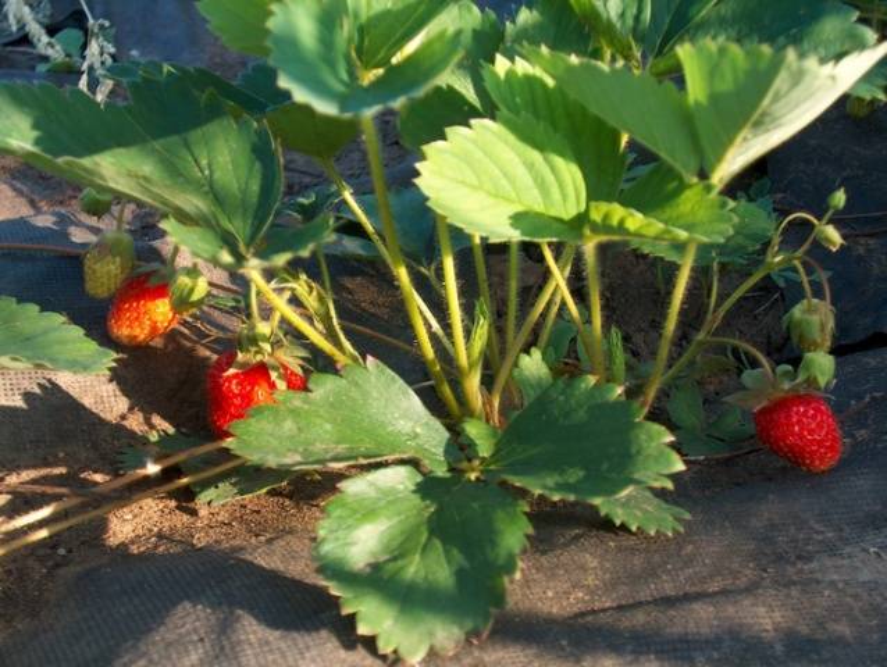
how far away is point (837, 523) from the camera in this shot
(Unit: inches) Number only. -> 22.7
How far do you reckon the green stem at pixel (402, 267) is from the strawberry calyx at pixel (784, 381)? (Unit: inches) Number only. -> 5.6
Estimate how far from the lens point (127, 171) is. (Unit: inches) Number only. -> 21.7
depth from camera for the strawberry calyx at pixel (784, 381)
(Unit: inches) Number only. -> 24.3
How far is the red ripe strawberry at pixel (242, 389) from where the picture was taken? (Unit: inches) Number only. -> 23.8
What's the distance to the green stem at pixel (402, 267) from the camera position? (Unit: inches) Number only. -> 22.6
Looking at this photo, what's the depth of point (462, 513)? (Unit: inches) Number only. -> 20.8
